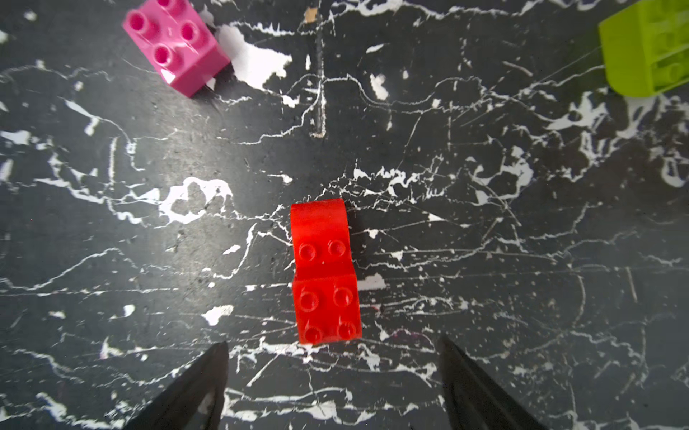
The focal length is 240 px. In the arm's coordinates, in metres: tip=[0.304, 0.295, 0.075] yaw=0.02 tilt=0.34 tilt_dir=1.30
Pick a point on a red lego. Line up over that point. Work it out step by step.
Red lego: pixel (324, 285)
Spot straight below the gripper: (331, 318)
Gap right in the picture ≈ -0.004 m
Gap up in the picture ≈ 0.016 m
Picture right, in the arm's axes = (cos(yaw), sin(yaw)) = (cos(0.02), sin(0.02)) = (1.000, 0.020)
Picture up, in the arm's axes = (-sin(yaw), cos(yaw)) = (-0.020, 1.000)
Move = gap right × picture right + gap up × picture up = -0.004 × (1.000, 0.020) + 0.016 × (-0.020, 1.000) = (-0.004, 0.016) m
New position = tip + move = (0.304, 0.295) + (-0.004, 0.016) = (0.300, 0.311) m
Distance to move = √((-0.004)² + 0.016²) = 0.016 m
Lined up to begin with (within 0.02 m)? 0.016 < 0.02, so yes
